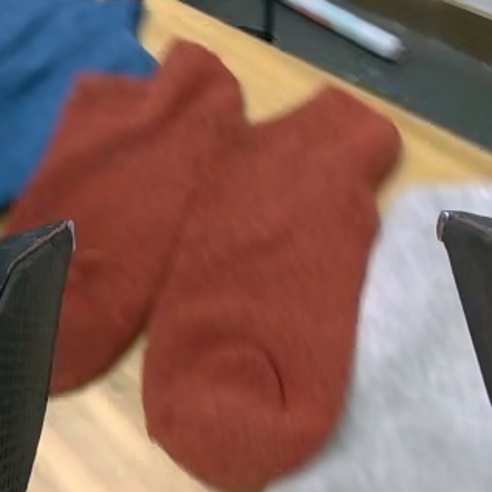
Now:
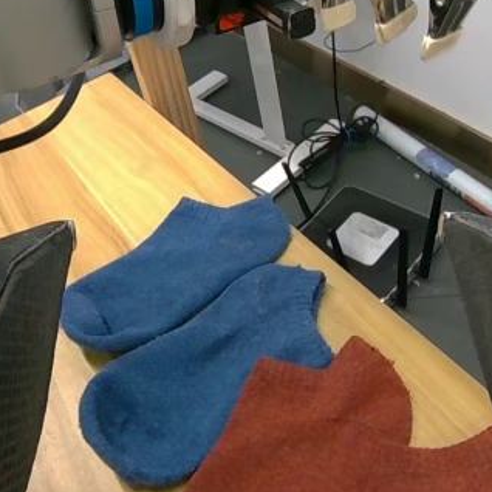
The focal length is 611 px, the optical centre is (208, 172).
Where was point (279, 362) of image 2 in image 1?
[101, 78]
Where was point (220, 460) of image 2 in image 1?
[46, 175]
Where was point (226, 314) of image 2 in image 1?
[39, 51]
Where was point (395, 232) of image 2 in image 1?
hidden
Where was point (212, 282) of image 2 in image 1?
[20, 25]
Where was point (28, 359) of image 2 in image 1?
on the gripper
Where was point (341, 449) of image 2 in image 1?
[174, 140]
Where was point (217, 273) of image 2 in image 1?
[24, 16]
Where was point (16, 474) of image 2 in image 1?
on the gripper
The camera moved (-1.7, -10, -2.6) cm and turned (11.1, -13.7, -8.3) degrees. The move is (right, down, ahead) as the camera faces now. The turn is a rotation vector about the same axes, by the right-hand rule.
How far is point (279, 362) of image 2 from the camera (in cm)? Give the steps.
In image 1: (101, 78)
Lens distortion: small
Without the rotation = (101, 78) rotated by (-11.1, 13.7, 8.3) degrees = (254, 194)
Shift in y = 194 - 362 = -168 px
Pixels from centre = 194 - 172 = 22 px
Depth = (focal length * move down - pixels from centre * move ahead) / shift = (611 * (-10) - 22 * (-2.6)) / (-168) = (-6110 - (-57.2)) / (-168) = -6052.8 / (-168) = 36.0 cm
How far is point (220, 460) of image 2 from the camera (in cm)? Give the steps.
In image 1: (46, 175)
Lens distortion: small
Without the rotation = (46, 175) rotated by (-11.1, 13.7, 8.3) degrees = (187, 280)
Shift in y = 280 - 460 = -180 px
Pixels from centre = 280 - 172 = 108 px
Depth = (focal length * move down - pixels from centre * move ahead) / shift = (611 * (-10) - 108 * (-2.6)) / (-180) = (-6110 - (-280.8)) / (-180) = -5829.2 / (-180) = 32.4 cm
